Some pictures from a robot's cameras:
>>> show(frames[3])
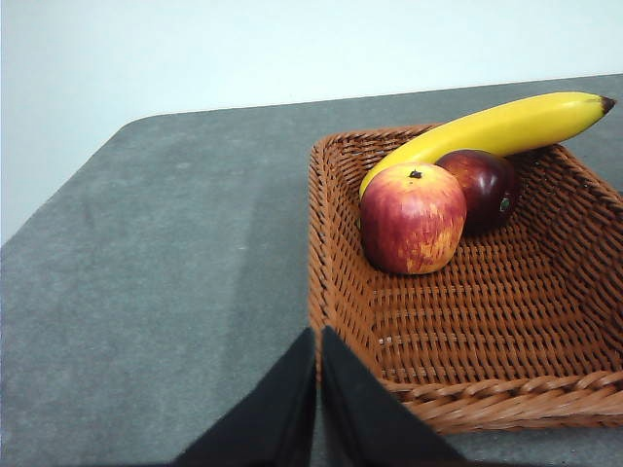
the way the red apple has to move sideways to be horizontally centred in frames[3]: left.
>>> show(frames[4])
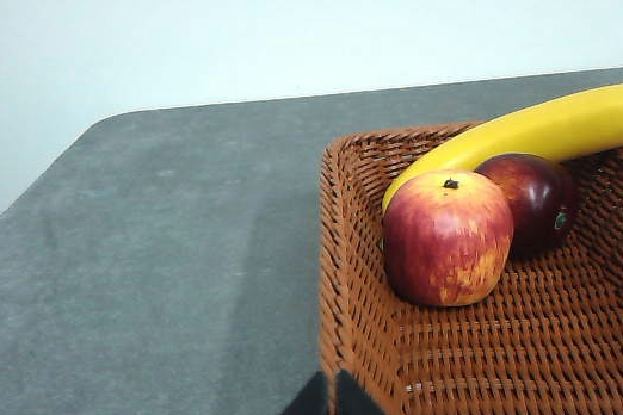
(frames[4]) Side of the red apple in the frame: right.
